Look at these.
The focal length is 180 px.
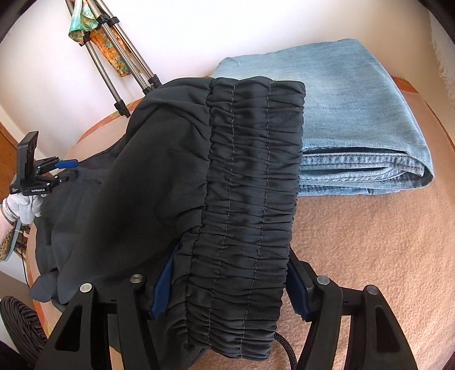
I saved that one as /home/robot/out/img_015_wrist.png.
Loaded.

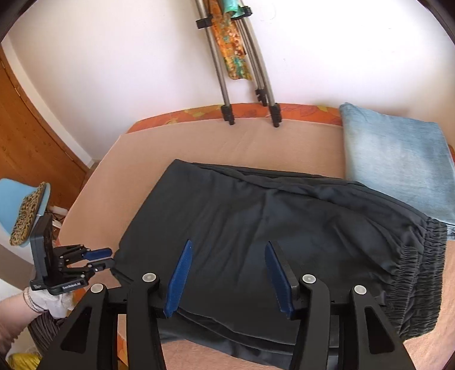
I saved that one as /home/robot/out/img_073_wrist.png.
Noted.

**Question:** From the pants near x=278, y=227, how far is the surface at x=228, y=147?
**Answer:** 22.3 centimetres

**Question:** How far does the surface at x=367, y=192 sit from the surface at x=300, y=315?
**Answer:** 18.4 centimetres

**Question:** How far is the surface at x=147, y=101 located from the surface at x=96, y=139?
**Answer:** 85.3 centimetres

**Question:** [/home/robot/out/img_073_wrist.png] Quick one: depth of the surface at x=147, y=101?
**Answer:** 62.1 centimetres

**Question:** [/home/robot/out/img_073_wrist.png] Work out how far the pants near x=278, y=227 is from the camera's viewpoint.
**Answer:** 22.8 centimetres

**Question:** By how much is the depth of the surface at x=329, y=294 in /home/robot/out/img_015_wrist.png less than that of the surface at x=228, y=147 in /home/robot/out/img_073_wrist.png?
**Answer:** 33.4 centimetres

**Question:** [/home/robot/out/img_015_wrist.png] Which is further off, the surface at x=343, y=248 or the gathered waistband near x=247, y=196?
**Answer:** The surface at x=343, y=248

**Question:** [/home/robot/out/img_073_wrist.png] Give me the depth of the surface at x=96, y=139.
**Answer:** 112.1 centimetres

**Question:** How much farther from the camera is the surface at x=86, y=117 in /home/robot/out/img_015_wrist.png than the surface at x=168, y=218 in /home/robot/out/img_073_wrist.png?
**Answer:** 28.6 centimetres

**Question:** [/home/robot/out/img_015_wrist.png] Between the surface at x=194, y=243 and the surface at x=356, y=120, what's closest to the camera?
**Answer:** The surface at x=194, y=243

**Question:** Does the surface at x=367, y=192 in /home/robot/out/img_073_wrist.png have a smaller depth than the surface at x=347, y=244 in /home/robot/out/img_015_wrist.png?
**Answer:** No

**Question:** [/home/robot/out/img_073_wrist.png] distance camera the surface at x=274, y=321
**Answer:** 15.6 centimetres

